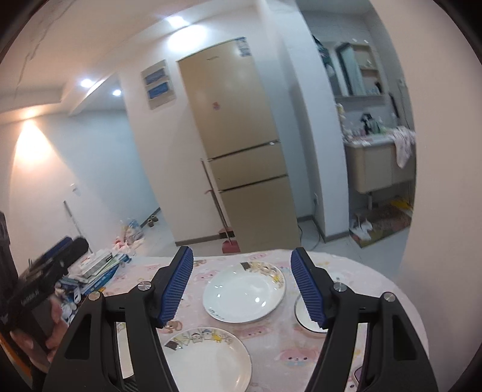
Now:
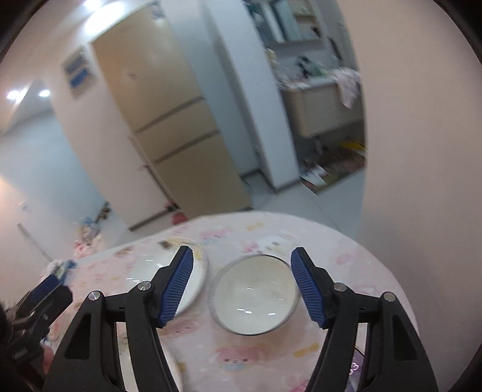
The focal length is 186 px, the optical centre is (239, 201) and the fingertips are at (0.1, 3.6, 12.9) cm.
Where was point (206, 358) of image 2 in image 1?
[272, 356]
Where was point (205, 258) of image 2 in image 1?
[284, 283]
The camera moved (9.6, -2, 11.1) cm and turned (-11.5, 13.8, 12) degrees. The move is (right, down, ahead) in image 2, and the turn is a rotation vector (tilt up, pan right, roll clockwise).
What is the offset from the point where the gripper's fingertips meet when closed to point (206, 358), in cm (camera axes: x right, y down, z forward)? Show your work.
Match in image 1: (272, 356)
Lens distortion: too large to triangulate
Depth ≈ 20.3 cm
Right of the camera ≈ -5.1 cm
Down from the camera ≈ 23.8 cm
From the fingertips = (right, down, depth) − fingertips = (-5.1, 23.8, 20.3) − (0.1, 3.6, 12.9) = (-5.2, 20.2, 7.4) cm
Between the fingers? no
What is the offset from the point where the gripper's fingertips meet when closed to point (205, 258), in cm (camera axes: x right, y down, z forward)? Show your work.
Match in image 1: (284, 283)
Lens distortion: too large to triangulate
Depth ≈ 34.6 cm
Right of the camera ≈ -6.8 cm
Down from the camera ≈ 11.2 cm
From the fingertips = (right, down, depth) − fingertips = (-6.8, 11.2, 34.6) − (0.1, 3.6, 12.9) = (-6.9, 7.6, 21.7) cm
Between the fingers? no
